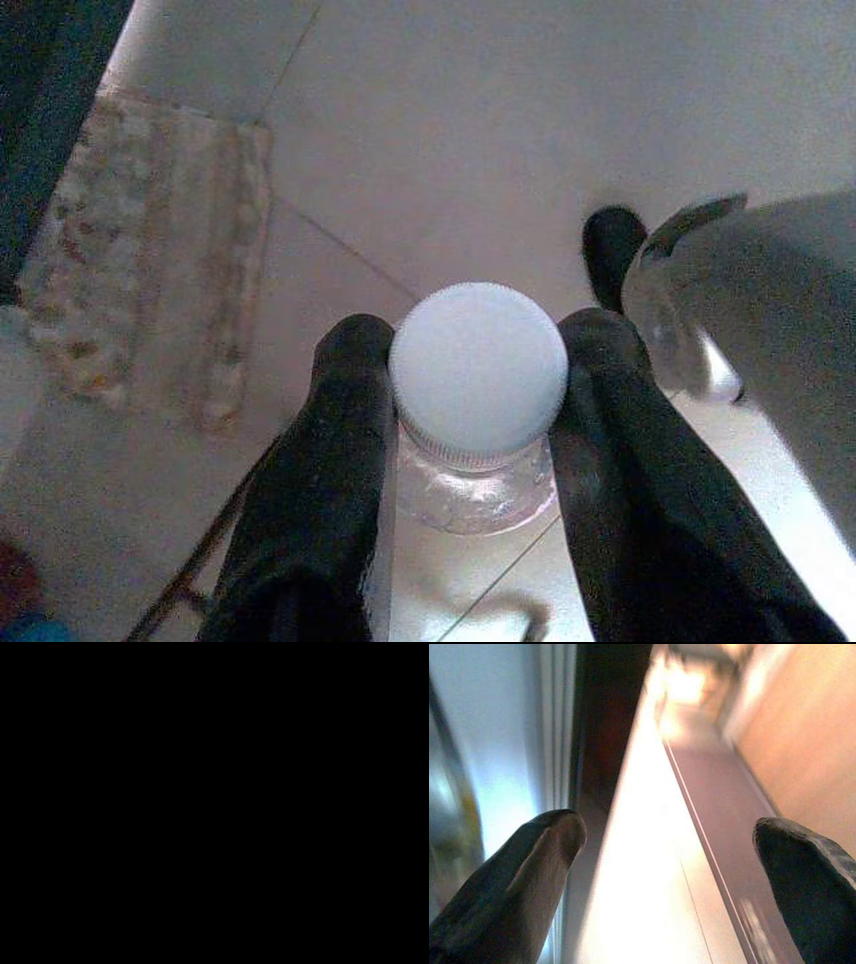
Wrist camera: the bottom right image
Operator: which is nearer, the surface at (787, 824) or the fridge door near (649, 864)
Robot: surface at (787, 824)
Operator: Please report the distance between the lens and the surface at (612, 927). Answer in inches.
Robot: 30.8
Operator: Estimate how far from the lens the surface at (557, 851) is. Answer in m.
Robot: 0.080
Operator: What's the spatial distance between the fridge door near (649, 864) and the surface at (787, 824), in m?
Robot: 0.846
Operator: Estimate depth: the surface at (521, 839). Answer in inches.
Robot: 2.8
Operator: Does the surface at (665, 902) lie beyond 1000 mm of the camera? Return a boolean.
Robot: False
